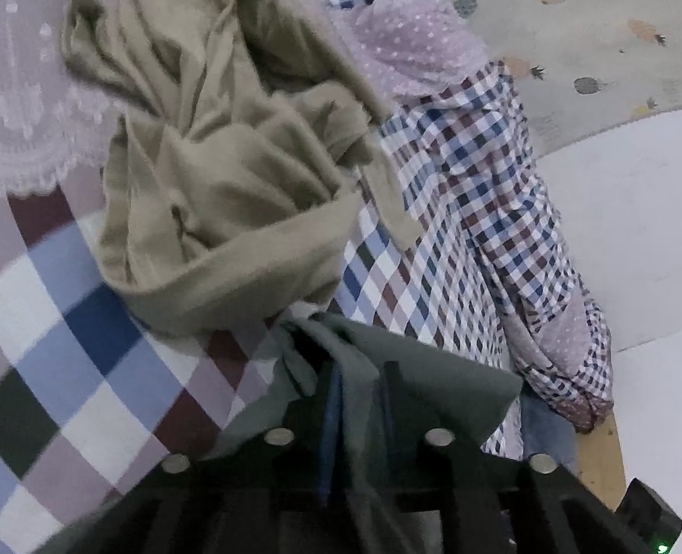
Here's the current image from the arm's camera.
Given 300 centimetres, is the spot at <641, 351> nearer the camera than that?
Answer:
Yes.
how far away is the spot at <155, 339> from the camera in this shot
Answer:
11.1 centimetres.
What's the depth of the spot at <466, 347> in this frame?
Answer:
49.5 centimetres.
I'd like the distance from the camera to the spot at <96, 374>.
Answer:
8.6 centimetres.
Say which is more distant from the camera: the spot at <499, 283> or the spot at <387, 317>.
Answer:
The spot at <499, 283>.
Estimate how far from the lens the spot at <345, 4> is.
Answer:
48.2 centimetres.
